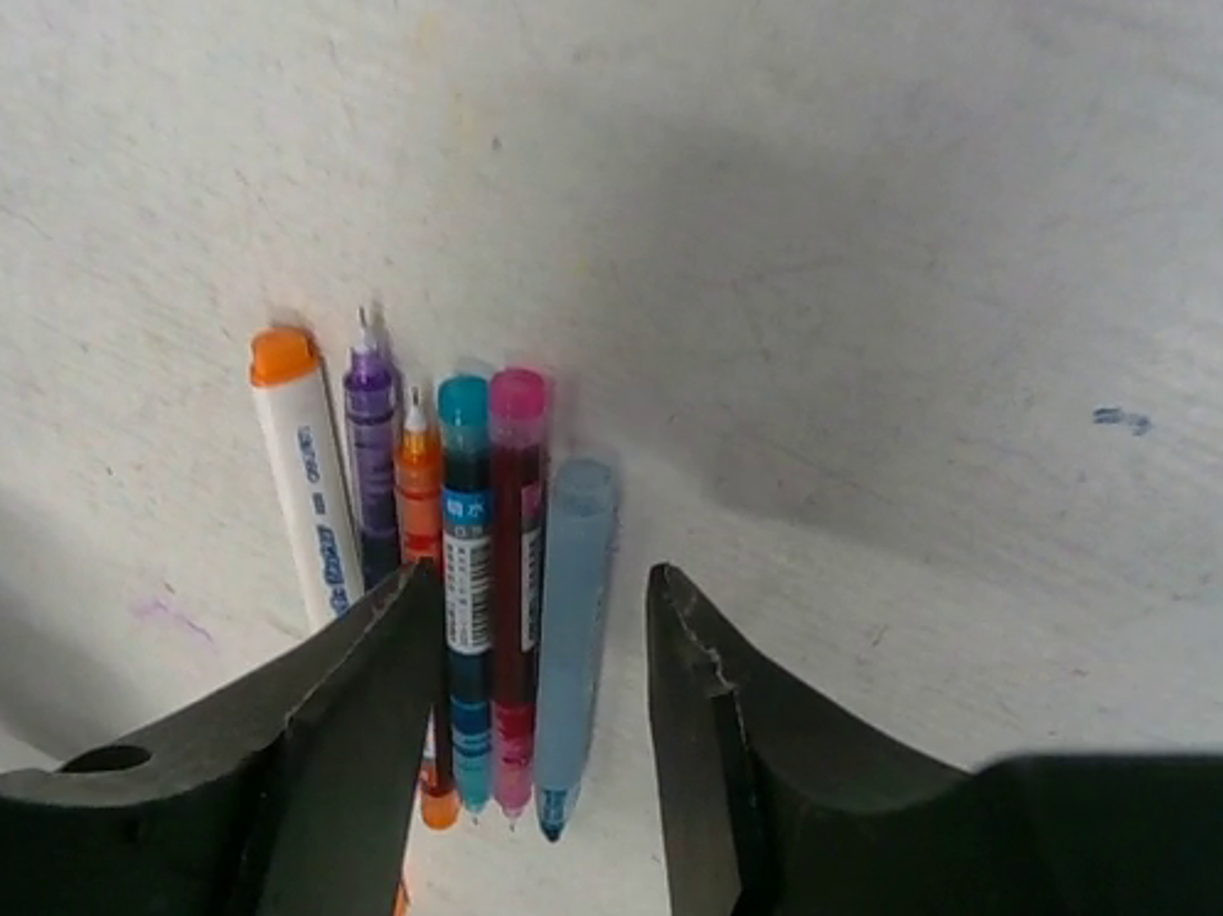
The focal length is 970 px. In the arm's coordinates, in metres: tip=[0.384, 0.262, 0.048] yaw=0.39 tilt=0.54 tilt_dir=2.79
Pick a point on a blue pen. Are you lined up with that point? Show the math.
Blue pen: pixel (584, 501)
Spot straight below the gripper: (595, 518)
Gap right in the picture ≈ -0.002 m
Gap up in the picture ≈ 0.002 m
Picture right, in the arm's axes = (cos(yaw), sin(yaw)) = (cos(0.39), sin(0.39)) = (0.925, 0.380)
Picture up, in the arm's axes = (-sin(yaw), cos(yaw)) = (-0.380, 0.925)
Move = gap right × picture right + gap up × picture up = -0.002 × (0.925, 0.380) + 0.002 × (-0.380, 0.925) = (-0.003, 0.001) m
Goal = tip + move = (0.384, 0.262) + (-0.003, 0.001) = (0.381, 0.263) m
Distance to move = √((-0.003)² + 0.001²) = 0.003 m
Lined up (within 0.02 m)? 0.003 < 0.02, so yes
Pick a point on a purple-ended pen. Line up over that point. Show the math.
Purple-ended pen: pixel (370, 380)
Spot straight below the gripper: (595, 518)
Gap right in the picture ≈ -0.044 m
Gap up in the picture ≈ 0.017 m
Picture right, in the arm's axes = (cos(yaw), sin(yaw)) = (cos(0.39), sin(0.39)) = (0.925, 0.380)
Picture up, in the arm's axes = (-sin(yaw), cos(yaw)) = (-0.380, 0.925)
Move = gap right × picture right + gap up × picture up = -0.044 × (0.925, 0.380) + 0.017 × (-0.380, 0.925) = (-0.047, -0.001) m
Goal = tip + move = (0.384, 0.262) + (-0.047, -0.001) = (0.337, 0.261) m
Distance to move = √((-0.047)² + (-0.001)²) = 0.047 m
Lined up before moving (within 0.02 m)? 0.047 ≥ 0.02, so no
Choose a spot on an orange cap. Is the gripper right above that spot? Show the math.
Orange cap: pixel (281, 348)
Spot straight below the gripper: (595, 518)
Gap right in the picture ≈ -0.063 m
Gap up in the picture ≈ 0.020 m
Picture right, in the arm's axes = (cos(yaw), sin(yaw)) = (cos(0.39), sin(0.39)) = (0.925, 0.380)
Picture up, in the arm's axes = (-sin(yaw), cos(yaw)) = (-0.380, 0.925)
Move = gap right × picture right + gap up × picture up = -0.063 × (0.925, 0.380) + 0.020 × (-0.380, 0.925) = (-0.066, -0.005) m
Goal = tip + move = (0.384, 0.262) + (-0.066, -0.005) = (0.318, 0.257) m
Distance to move = √((-0.066)² + (-0.005)²) = 0.066 m
Lined up (within 0.02 m)? 0.066 ≥ 0.02, so no
